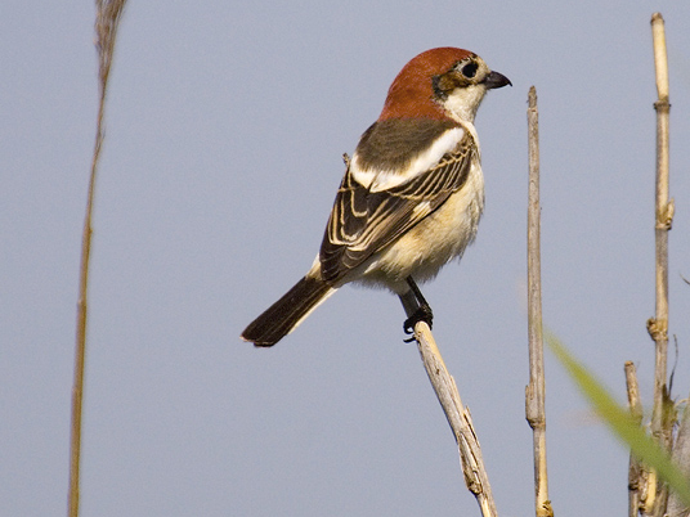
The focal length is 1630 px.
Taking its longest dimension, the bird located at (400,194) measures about 7 inches.
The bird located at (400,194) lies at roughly 30 inches from the camera.
